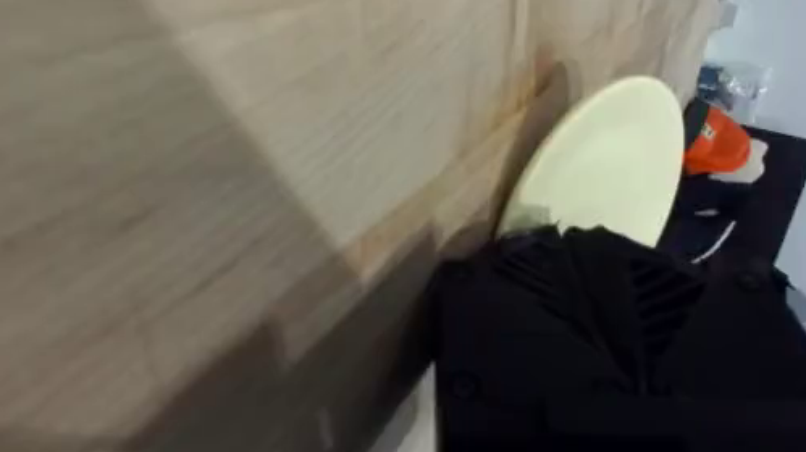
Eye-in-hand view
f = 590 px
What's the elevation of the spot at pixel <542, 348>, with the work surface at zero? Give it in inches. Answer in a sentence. The spot at pixel <542, 348> is 1.5 in above the work surface.
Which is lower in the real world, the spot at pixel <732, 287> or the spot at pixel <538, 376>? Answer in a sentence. Of the spot at pixel <732, 287> and the spot at pixel <538, 376>, the spot at pixel <538, 376> is lower.
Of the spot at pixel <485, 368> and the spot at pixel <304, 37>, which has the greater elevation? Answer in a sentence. Of the spot at pixel <485, 368> and the spot at pixel <304, 37>, the spot at pixel <485, 368> is higher.
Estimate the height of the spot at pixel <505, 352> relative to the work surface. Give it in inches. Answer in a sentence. The spot at pixel <505, 352> is 1.3 in above the work surface.
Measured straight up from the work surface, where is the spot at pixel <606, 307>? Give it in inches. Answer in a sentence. Relative to the work surface, the height of the spot at pixel <606, 307> is 1.8 in.
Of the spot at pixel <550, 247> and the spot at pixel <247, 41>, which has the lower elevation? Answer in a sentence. The one that's lower is the spot at pixel <247, 41>.
